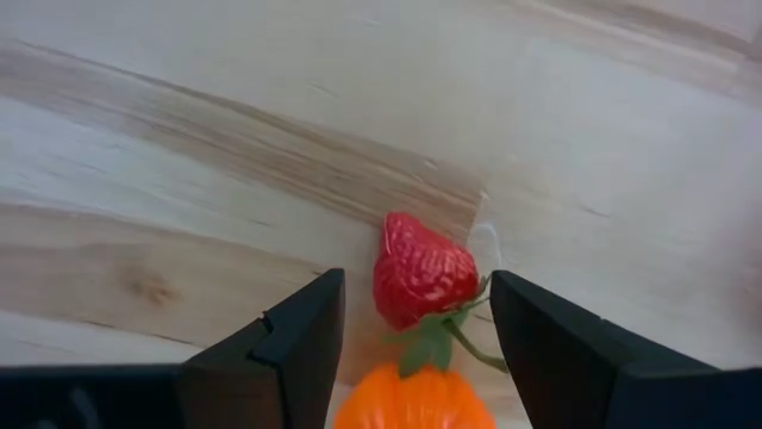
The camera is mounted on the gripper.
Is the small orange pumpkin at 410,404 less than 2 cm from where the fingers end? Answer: no
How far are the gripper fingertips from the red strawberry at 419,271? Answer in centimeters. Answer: around 0.5 cm
